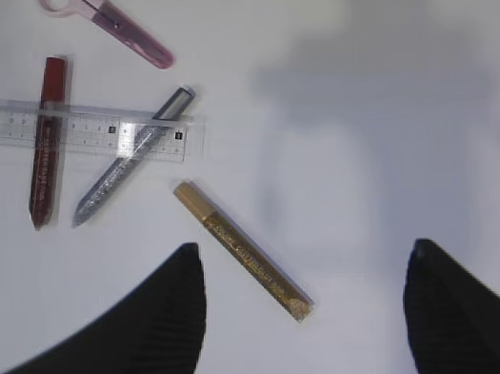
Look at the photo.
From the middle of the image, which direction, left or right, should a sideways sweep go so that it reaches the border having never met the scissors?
right
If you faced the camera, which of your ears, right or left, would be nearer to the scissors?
right
